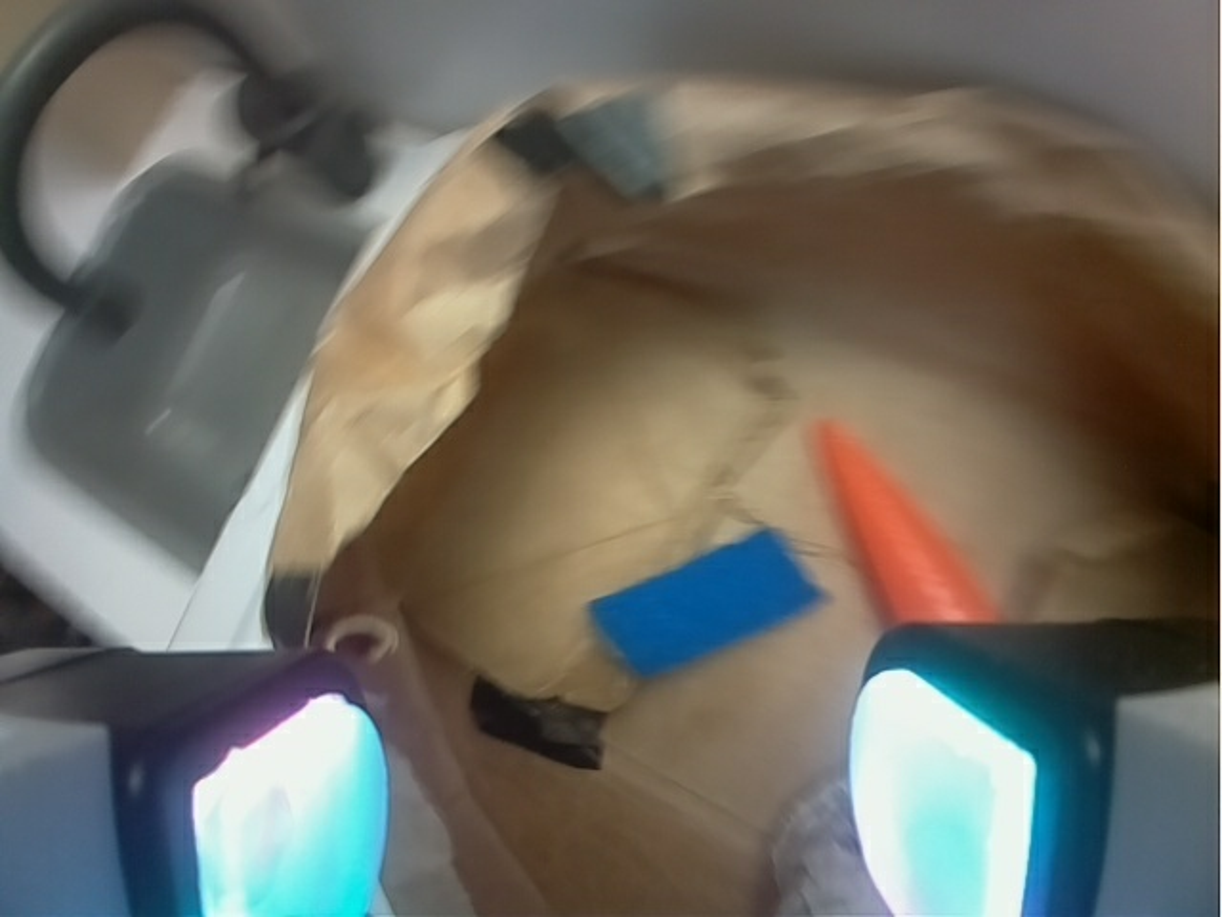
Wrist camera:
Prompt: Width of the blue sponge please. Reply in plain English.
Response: Roughly 2.6 centimetres.

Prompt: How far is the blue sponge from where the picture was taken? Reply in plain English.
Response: 17.9 centimetres or so.

